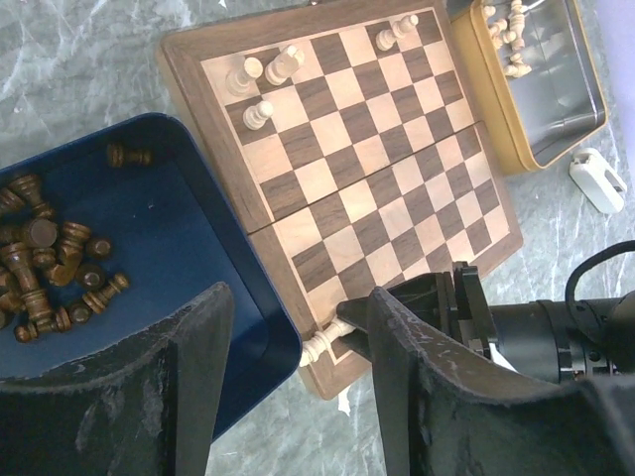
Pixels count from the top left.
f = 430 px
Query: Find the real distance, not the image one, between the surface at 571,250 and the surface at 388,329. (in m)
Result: 0.558
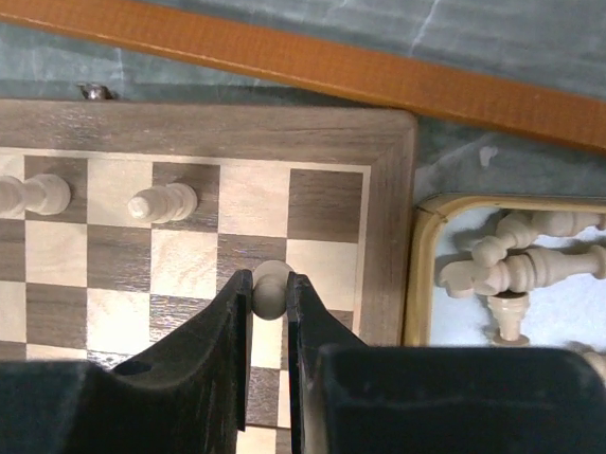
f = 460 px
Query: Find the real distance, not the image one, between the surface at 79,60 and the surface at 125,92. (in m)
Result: 0.028
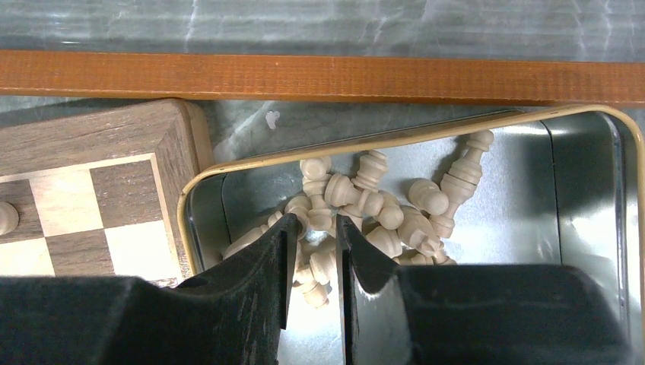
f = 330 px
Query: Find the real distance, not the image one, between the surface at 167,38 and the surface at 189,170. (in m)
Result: 0.075
